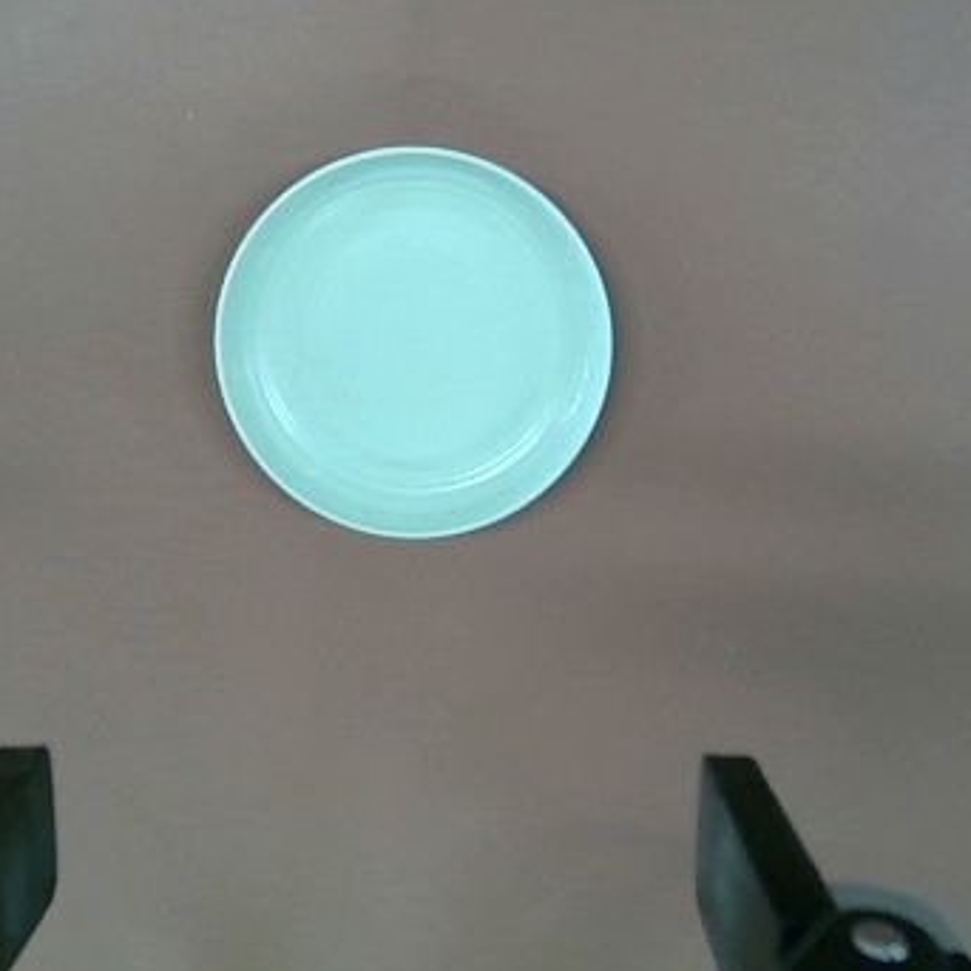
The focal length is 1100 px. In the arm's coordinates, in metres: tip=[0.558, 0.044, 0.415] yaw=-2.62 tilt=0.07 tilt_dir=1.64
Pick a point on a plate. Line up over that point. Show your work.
Plate: at (415, 344)
Spot straight below the gripper: (452, 354)
Gap right in the image ≈ -0.019 m
Gap up in the image ≈ 0.005 m
Image right, in the arm's axes = (cos(yaw), sin(yaw)) = (cos(-2.62), sin(-2.62)) = (-0.867, -0.498)
Image up, in the arm's axes = (-sin(yaw), cos(yaw)) = (0.498, -0.867)
Move = gap right × image right + gap up × image up = -0.019 × (-0.867, -0.498) + 0.005 × (0.498, -0.867) = (0.019, 0.005) m
New position = tip + move = (0.558, 0.044) + (0.019, 0.005) = (0.577, 0.049) m
Length of the move = √(0.019² + 0.005²) = 0.01965 m
Lined up to begin with (within 0.02 m)? 0.01965 < 0.02, so yes
